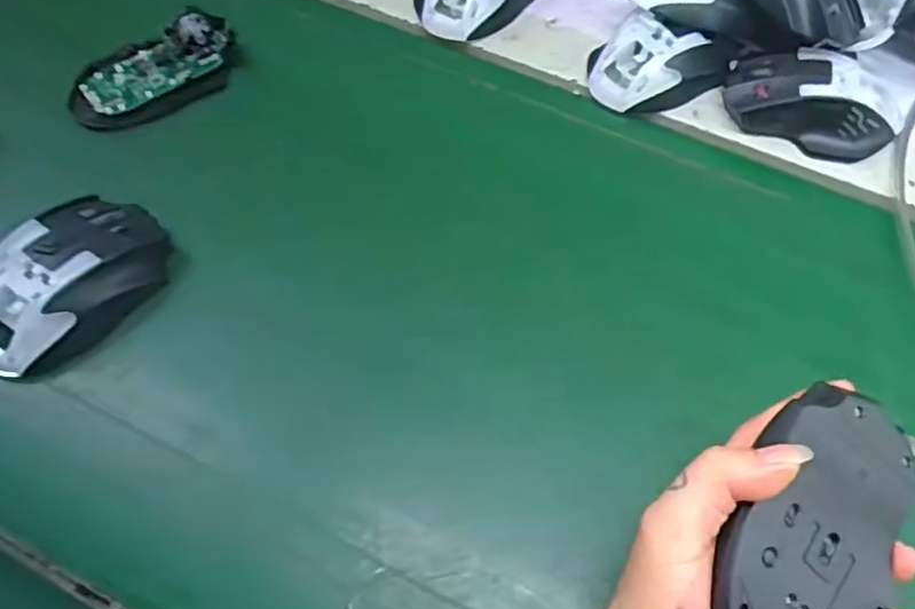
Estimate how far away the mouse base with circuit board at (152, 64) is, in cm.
50.3
